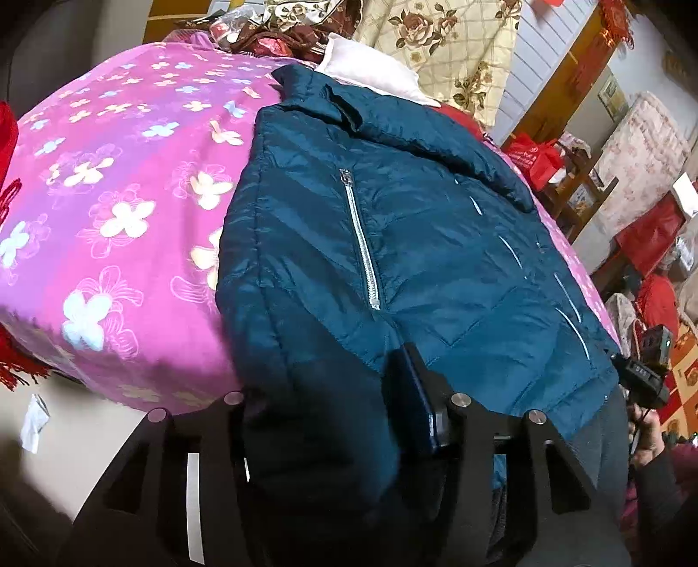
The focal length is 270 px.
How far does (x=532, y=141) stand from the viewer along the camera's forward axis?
3.663ft

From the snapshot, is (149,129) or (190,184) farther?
(149,129)

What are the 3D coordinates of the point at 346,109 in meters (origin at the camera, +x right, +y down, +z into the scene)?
(0.002, -0.207, 0.266)

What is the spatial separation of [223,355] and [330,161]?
0.18 metres

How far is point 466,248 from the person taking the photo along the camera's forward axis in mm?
201

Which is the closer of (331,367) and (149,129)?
(331,367)

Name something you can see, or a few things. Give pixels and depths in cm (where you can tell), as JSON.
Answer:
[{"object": "teal puffer jacket", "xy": [415, 227], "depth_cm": 19.8}, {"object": "pink flowered bedspread", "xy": [109, 196]}, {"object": "silver pocket zip", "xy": [361, 244], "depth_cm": 16.6}]

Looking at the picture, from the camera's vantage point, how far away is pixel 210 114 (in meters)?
0.23

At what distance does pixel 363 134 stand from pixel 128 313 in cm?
27.3

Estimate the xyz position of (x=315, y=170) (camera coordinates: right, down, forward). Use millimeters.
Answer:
(-23, -89, 193)

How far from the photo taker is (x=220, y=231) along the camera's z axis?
5.78 inches

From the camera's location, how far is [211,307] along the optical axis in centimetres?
11.6

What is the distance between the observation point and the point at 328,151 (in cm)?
22.1

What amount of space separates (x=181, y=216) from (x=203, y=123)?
0.505ft

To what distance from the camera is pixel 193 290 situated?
0.12 metres

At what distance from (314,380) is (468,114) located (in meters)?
1.23

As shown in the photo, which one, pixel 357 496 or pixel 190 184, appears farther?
pixel 190 184

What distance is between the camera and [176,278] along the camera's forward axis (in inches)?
4.52
